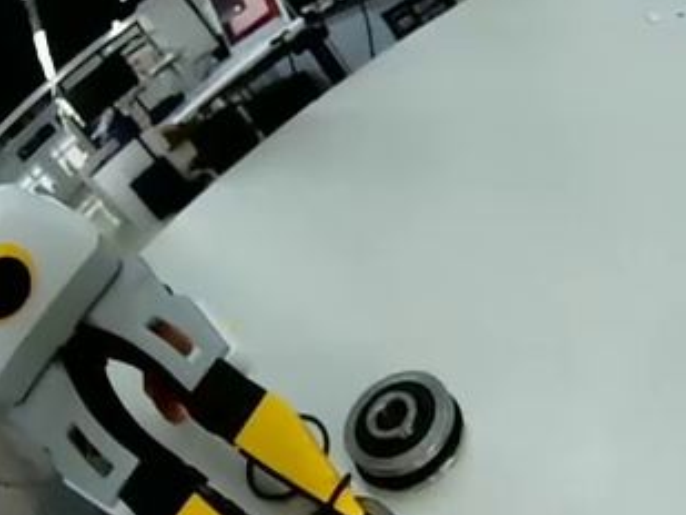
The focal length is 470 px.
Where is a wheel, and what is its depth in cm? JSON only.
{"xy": [405, 429], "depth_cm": 15.3}
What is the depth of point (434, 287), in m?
0.228
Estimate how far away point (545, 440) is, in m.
0.141
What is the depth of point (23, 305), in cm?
13.9
